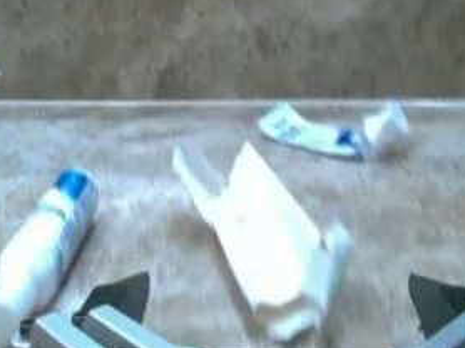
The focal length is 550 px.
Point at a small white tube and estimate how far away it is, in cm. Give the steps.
Pixel: (40, 251)
Endpoints: (7, 243), (64, 273)
Size in the image = sqrt((64 - 7)^2 + (273 - 243)^2) = 64 px
Actual size ≈ 4.0 cm
Depth = focal length * actual size / size in the image = 550 * 4.0 / 64 = 34.4 cm
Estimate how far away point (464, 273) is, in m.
0.358
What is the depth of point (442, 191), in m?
0.445
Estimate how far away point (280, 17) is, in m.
0.623
